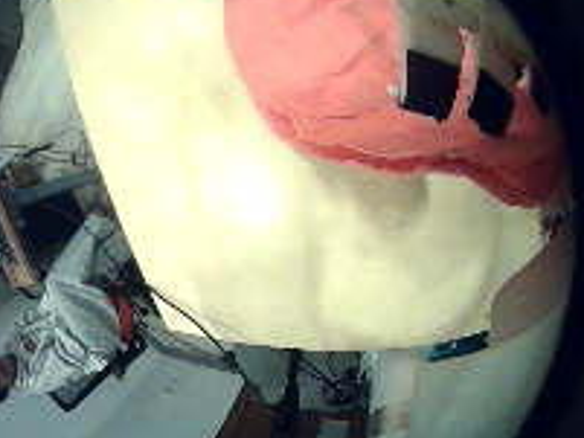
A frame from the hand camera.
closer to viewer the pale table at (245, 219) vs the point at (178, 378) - the pale table at (245, 219)
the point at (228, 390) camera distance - 135.1 centimeters
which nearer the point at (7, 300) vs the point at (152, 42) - the point at (152, 42)
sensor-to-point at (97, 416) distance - 82.0 centimeters
